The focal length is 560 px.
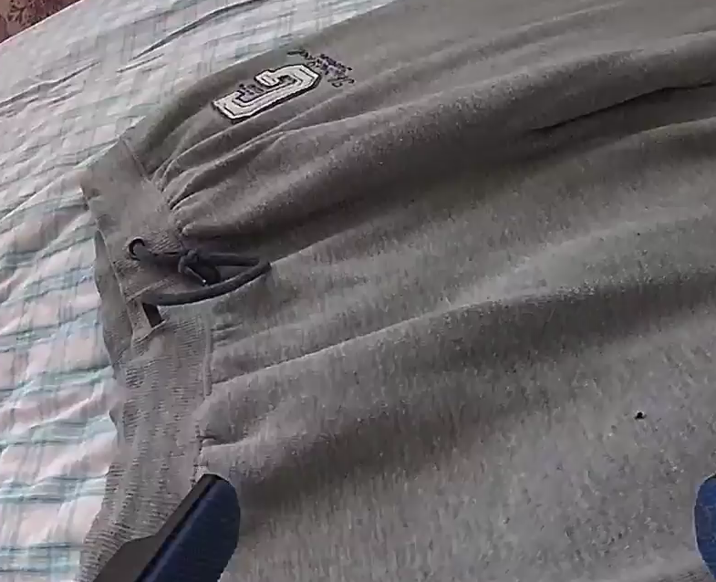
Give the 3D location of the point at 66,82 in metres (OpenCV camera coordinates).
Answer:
(-0.295, -0.204, 0.475)

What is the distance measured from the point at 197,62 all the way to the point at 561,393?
1.275 feet

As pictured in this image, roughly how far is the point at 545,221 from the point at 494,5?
23.6 cm

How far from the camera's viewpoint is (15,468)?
22.3cm

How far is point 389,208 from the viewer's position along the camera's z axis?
0.832 feet

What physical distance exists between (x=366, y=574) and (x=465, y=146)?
190 mm

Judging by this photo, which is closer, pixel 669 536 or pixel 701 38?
pixel 669 536

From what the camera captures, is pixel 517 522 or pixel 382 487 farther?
pixel 382 487

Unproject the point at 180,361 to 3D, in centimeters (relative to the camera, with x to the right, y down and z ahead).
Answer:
(-7.6, 2.8, 22.8)

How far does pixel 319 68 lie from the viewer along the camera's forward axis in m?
0.365

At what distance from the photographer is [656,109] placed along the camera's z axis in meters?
0.251

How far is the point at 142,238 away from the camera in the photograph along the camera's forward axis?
0.277 m

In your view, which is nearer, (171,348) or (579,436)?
(579,436)

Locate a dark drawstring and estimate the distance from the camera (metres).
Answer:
[187, 273], 0.257 metres

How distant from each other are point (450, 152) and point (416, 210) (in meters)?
0.033

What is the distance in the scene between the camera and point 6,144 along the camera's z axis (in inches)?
17.19

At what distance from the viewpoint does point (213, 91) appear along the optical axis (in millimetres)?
361

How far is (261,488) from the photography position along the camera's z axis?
0.574 feet
